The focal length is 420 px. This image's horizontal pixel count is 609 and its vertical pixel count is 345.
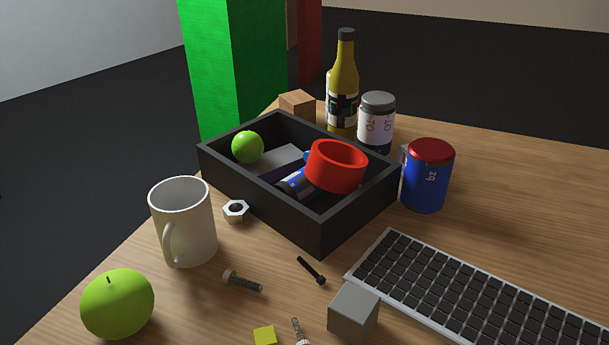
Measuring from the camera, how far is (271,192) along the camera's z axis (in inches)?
24.61

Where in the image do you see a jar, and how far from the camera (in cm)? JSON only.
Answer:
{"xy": [376, 121], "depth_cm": 75.0}

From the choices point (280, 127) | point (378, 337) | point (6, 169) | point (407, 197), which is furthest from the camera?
point (6, 169)

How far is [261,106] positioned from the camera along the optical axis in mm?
2327

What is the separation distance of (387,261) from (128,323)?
341 mm

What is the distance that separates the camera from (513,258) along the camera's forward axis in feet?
2.014

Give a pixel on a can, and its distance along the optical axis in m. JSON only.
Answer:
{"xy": [426, 175], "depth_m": 0.647}

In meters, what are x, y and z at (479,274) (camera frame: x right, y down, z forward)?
(0.239, 0.139, 0.568)

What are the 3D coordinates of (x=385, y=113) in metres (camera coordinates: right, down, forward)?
(0.145, -0.106, 0.744)

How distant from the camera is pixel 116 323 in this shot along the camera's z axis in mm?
471

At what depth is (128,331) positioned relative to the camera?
0.484 m

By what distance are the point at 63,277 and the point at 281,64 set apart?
5.110 feet

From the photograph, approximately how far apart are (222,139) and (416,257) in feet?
1.306

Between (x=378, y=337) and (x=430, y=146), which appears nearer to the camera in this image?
(x=378, y=337)

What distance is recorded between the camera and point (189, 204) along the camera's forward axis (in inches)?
25.07

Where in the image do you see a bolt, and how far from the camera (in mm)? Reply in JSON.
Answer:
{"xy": [312, 271], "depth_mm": 585}

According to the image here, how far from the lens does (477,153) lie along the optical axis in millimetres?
846

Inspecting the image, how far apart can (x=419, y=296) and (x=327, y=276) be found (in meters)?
0.128

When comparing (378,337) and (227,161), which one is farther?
(227,161)

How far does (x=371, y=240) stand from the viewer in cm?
64.6
